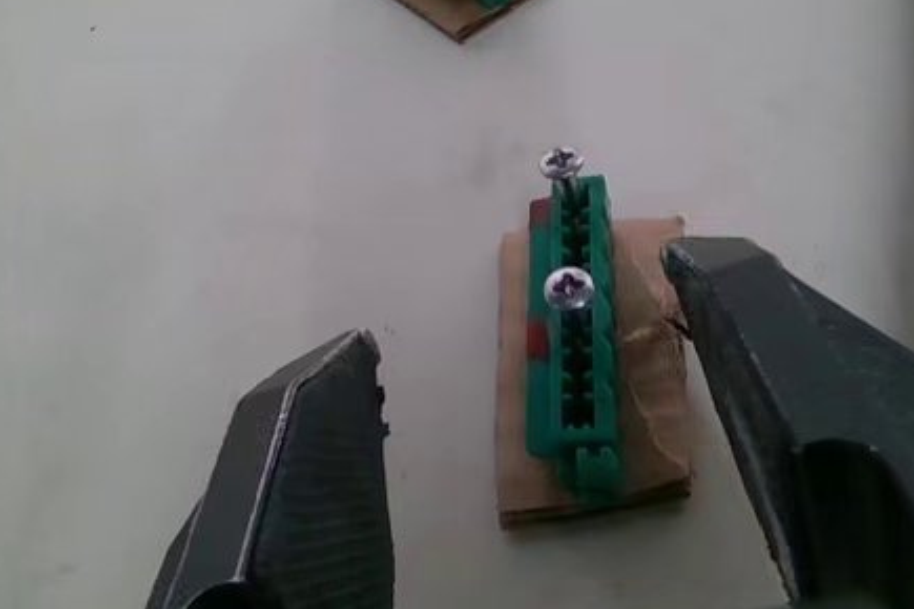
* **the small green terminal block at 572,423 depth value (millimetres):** 98
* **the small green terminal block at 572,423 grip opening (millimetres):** 11
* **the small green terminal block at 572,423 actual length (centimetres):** 4.9
